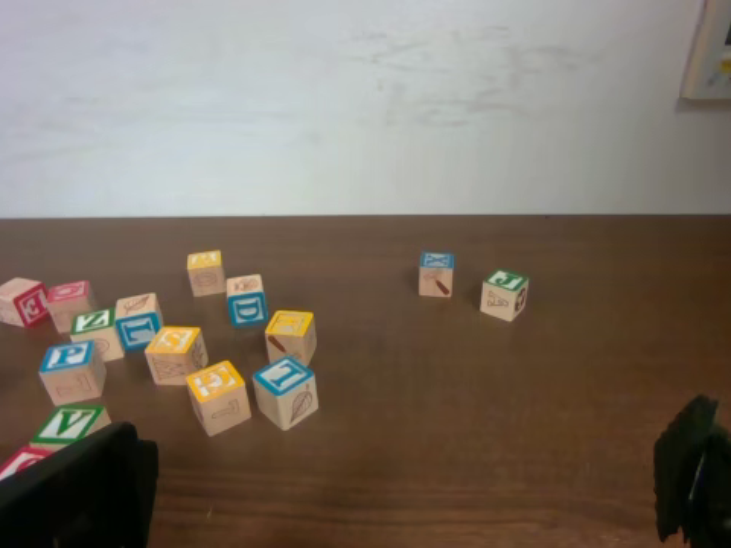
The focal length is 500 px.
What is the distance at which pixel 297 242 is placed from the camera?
57.1 cm

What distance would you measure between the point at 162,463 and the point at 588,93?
0.552m

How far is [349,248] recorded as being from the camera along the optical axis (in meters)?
0.556

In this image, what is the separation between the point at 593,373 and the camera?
0.364 meters

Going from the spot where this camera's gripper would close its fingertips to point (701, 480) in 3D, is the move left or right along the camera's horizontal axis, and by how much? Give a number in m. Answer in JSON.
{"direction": "right", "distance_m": 0.052}

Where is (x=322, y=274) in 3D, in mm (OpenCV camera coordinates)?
(-43, 1, 505)

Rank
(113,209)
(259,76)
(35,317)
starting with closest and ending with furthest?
(35,317) → (259,76) → (113,209)

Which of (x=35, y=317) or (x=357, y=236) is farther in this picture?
(x=357, y=236)

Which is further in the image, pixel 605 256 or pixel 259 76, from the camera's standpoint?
pixel 259 76

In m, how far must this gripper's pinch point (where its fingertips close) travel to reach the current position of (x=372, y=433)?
0.237

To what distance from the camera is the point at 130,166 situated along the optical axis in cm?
61.7

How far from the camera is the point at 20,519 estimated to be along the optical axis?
6.3cm

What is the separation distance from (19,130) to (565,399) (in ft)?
2.180

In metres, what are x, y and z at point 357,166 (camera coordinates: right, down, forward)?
(-0.010, -0.131, 0.605)

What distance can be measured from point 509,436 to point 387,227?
33.6 centimetres

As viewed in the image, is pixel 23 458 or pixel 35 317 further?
pixel 35 317

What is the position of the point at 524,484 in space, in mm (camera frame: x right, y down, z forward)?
(93, 123, 284)

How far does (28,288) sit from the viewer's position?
0.434 metres

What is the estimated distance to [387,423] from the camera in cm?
32.9

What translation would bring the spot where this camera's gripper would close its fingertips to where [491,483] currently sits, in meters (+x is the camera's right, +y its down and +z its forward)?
(0.071, 0.088, 0.191)

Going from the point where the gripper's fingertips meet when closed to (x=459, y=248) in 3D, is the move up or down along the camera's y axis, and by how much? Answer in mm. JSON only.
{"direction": "up", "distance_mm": 63}

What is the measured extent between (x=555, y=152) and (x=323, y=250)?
301mm

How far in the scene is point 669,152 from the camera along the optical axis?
57.7 cm

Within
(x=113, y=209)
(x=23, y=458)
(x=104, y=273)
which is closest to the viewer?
(x=23, y=458)

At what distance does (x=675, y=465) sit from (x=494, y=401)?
0.266 m

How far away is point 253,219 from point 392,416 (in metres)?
0.376

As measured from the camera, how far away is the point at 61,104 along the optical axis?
58.3cm
